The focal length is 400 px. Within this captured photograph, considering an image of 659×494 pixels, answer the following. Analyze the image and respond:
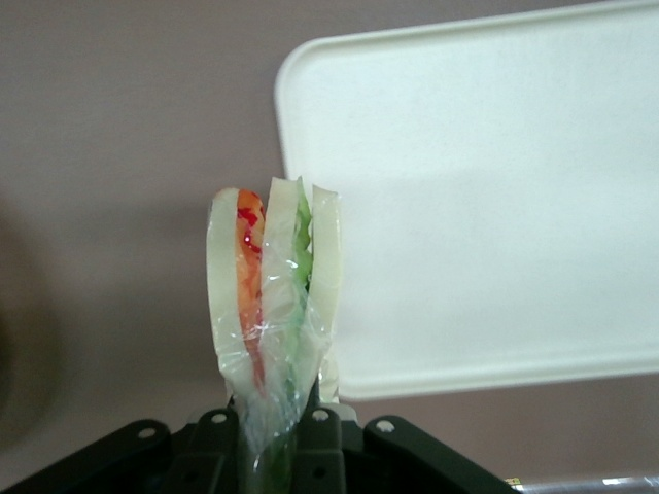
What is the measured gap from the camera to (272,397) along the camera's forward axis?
0.404 ft

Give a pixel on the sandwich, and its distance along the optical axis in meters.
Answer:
(272, 297), 0.145 meters

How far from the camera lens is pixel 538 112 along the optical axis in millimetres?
279

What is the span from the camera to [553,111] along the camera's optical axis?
0.917ft

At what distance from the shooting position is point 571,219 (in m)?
0.299

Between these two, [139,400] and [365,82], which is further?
[139,400]

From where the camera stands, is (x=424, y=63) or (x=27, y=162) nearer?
(x=424, y=63)

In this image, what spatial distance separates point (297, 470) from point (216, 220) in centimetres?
10.5

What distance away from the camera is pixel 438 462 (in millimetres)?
94

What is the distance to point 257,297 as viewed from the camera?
0.145 metres

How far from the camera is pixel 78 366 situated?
336mm

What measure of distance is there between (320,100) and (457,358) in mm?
229

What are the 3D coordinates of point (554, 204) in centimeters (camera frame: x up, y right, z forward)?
(3.6, 16.5, 29.6)

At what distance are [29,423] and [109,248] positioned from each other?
18.5cm

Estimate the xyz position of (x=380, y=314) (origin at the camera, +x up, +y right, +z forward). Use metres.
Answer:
(-0.049, 0.038, 0.318)

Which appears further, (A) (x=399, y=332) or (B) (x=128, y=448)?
(A) (x=399, y=332)

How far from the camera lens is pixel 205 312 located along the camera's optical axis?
1.056 ft
